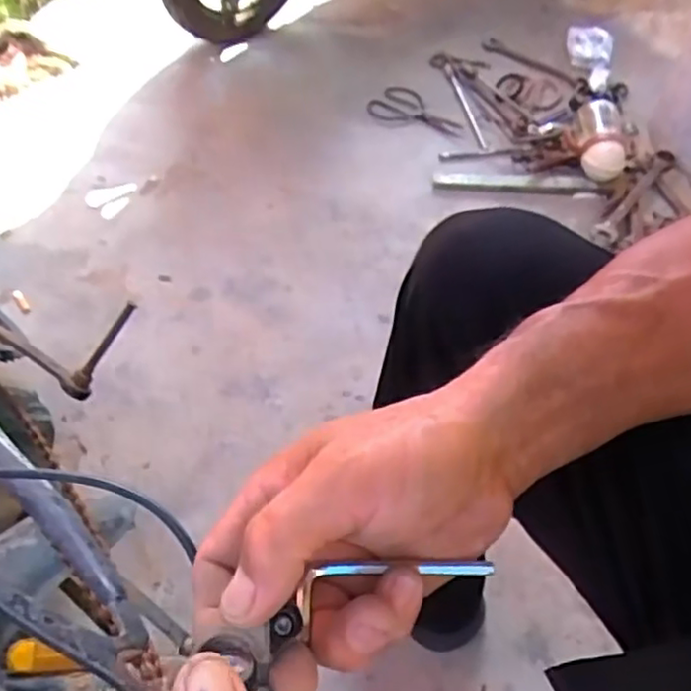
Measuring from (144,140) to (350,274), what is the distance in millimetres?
486

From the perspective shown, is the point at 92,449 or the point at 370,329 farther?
the point at 370,329

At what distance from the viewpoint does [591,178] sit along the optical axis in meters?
1.16

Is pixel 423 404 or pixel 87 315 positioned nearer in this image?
pixel 423 404

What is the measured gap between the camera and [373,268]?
1.05 metres

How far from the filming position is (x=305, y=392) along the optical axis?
0.92m

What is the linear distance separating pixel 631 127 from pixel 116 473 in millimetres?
1109

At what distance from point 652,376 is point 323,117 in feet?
3.67

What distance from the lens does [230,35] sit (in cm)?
141.7

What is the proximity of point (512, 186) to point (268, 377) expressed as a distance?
1.860ft

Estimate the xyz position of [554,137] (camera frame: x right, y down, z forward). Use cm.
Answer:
(39.2, -39.0, 122.3)

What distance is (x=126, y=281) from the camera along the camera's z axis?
3.381ft

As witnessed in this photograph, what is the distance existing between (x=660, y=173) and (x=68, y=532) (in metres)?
1.19

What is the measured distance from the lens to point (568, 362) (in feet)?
0.91

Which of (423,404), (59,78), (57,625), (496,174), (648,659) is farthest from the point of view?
(59,78)

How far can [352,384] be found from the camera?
3.043 feet

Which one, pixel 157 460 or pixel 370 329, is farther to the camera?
pixel 370 329

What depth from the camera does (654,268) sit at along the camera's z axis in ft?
1.07

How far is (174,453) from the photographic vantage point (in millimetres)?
866

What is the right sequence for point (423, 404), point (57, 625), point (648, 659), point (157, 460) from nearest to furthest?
1. point (423, 404)
2. point (57, 625)
3. point (648, 659)
4. point (157, 460)

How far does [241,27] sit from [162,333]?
836 millimetres

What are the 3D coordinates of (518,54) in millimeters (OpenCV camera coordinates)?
(379, -636, 1423)

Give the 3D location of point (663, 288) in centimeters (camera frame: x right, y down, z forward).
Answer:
(15.4, -2.7, 31.5)
